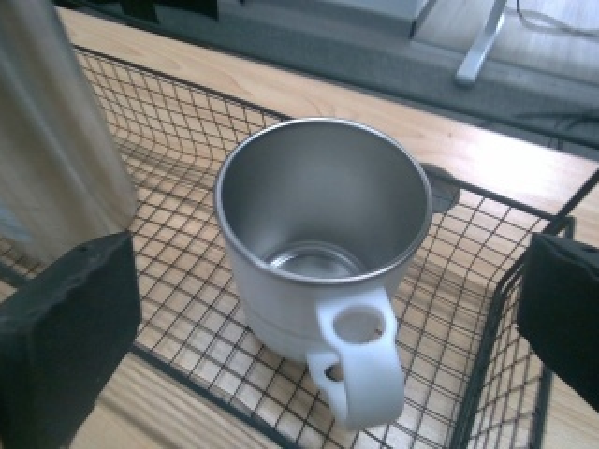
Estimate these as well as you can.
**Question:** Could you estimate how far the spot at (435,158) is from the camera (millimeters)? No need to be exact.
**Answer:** 323

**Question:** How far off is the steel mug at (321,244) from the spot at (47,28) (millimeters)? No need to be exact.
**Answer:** 178

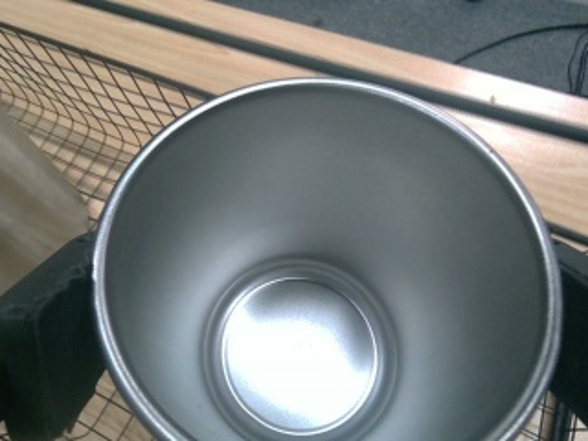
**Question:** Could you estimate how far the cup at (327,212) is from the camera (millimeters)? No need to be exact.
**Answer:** 101

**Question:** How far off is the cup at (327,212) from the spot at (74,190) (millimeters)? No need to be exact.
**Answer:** 166

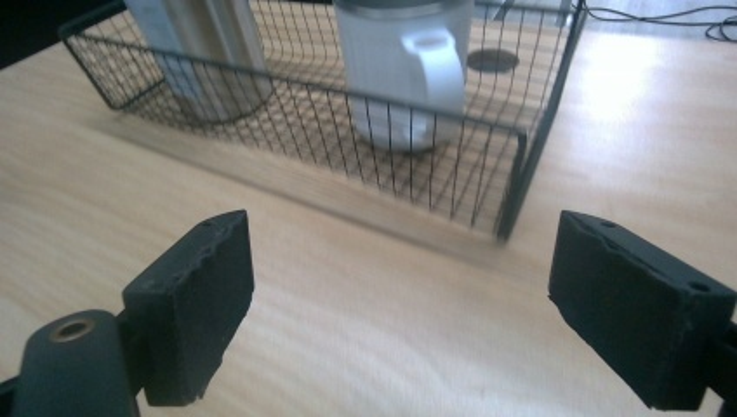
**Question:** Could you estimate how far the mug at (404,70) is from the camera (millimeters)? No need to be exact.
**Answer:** 215

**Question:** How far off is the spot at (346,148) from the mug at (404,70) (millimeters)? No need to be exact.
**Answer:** 91

